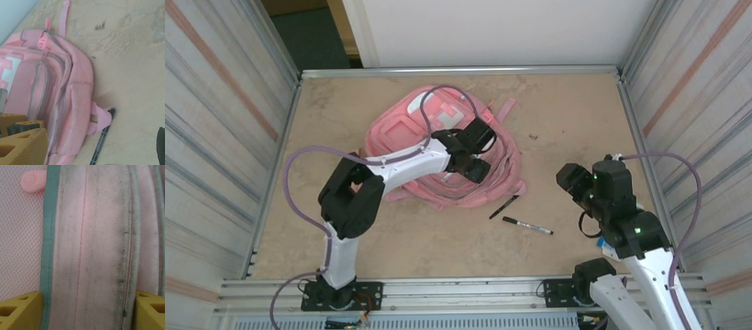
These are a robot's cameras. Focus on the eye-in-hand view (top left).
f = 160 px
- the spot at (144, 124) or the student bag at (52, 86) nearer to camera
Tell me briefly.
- It's the spot at (144, 124).
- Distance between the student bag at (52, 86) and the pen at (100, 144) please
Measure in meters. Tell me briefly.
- 0.15m
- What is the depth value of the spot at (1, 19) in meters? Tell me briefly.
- 0.71m or so.
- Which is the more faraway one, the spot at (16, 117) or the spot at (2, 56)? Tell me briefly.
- The spot at (2, 56), I'd say.
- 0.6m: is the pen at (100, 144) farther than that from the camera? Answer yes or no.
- No
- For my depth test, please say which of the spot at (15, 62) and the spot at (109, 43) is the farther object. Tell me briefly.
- The spot at (15, 62) is the more distant one.
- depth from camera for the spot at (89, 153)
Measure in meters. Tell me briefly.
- Somewhere near 0.33m.
